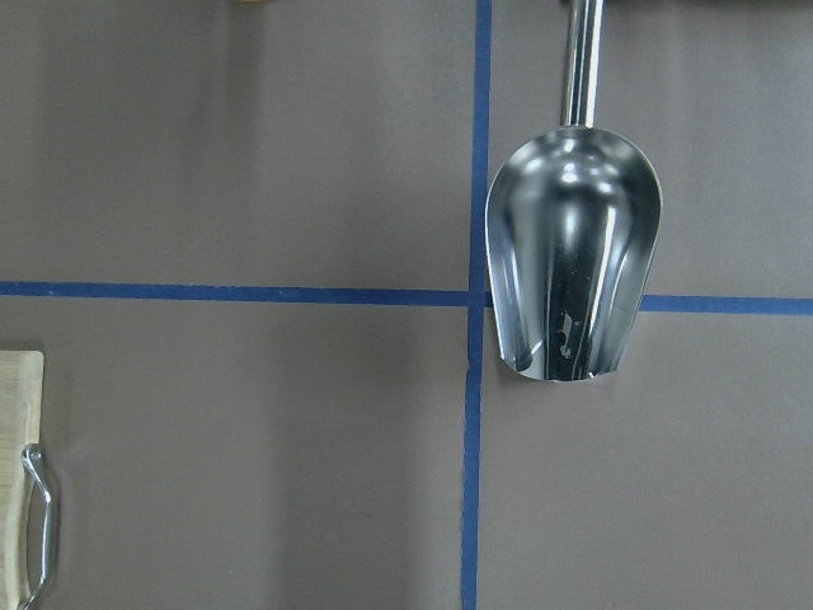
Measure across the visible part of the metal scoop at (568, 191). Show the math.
Actual span ≈ 9.3 cm
Edges: (489, 191), (659, 191)
Span in the image = 659 - 489 = 170 px
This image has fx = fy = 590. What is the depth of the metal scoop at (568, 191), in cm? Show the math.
Distance from the camera = focal length × actual span / span in the image = 590 × 9.3 / 170 = 32.3 cm
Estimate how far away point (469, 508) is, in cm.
36.5
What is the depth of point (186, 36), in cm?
40.4
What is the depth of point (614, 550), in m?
0.355
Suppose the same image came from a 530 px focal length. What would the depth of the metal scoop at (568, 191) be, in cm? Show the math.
Distance from the camera = focal length × actual span / span in the image = 530 × 9.3 / 170 = 29.0 cm
